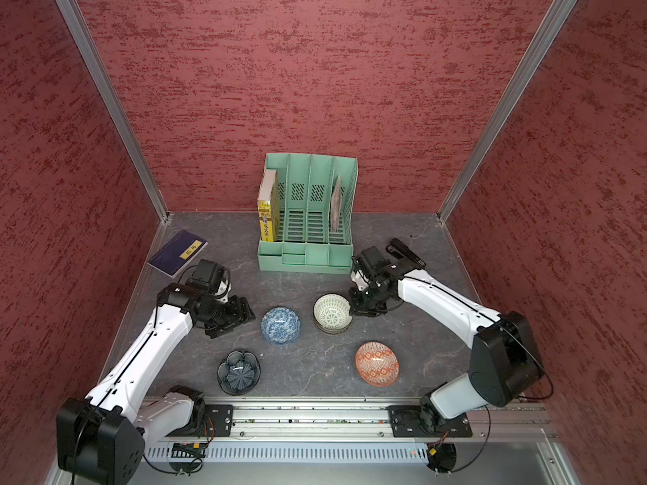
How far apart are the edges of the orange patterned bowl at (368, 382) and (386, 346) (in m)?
0.112
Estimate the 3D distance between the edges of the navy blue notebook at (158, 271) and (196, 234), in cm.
19.8
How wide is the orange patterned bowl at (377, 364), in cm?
12.1
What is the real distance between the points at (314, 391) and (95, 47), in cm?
110.7
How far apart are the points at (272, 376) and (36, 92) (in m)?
0.891
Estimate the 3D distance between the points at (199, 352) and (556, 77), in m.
1.214
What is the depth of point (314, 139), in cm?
100.7
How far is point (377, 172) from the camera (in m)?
1.111
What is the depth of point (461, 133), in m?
0.990
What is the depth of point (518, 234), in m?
0.868
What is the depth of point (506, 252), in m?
0.910
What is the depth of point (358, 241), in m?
1.137
